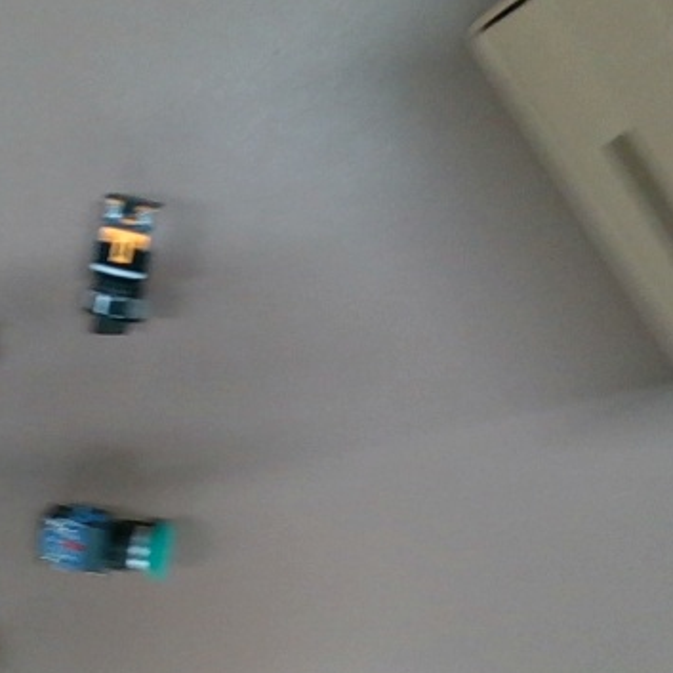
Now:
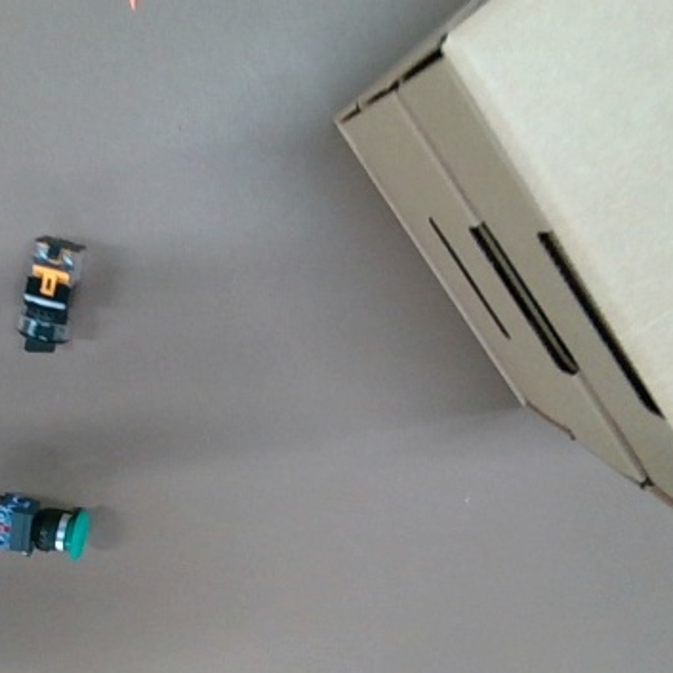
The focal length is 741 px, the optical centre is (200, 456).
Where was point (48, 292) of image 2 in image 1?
[121, 260]
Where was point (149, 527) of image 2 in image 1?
[241, 537]
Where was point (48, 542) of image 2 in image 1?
[122, 559]
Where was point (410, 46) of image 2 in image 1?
out of view
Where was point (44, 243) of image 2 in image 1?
[116, 199]
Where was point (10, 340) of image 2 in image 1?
[75, 321]
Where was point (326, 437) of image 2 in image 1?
[453, 424]
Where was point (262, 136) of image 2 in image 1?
[377, 57]
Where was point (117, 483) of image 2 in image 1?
[202, 487]
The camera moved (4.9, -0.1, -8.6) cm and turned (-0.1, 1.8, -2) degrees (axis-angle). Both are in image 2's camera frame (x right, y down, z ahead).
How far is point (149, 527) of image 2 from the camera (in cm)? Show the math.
Same point in image 1: (241, 537)
Lens distortion: small
Corrected for the turn = (241, 537) rotated by (0.1, -1.8, 2) degrees = (215, 537)
Shift in x = 215 - 149 = 66 px
Pixels from centre = 215 - 200 = 15 px
Depth = (focal length * move right - pixels from centre * move ahead) / shift = (741 * 4.9 - 15 * (-8.6)) / 66 = (3630.9 - (-129)) / 66 = 3759.9 / 66 = 57.0 cm
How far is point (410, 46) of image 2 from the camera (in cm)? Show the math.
Same point in image 1: out of view, so can't triangulate
Estimated depth ~ 45.8 cm
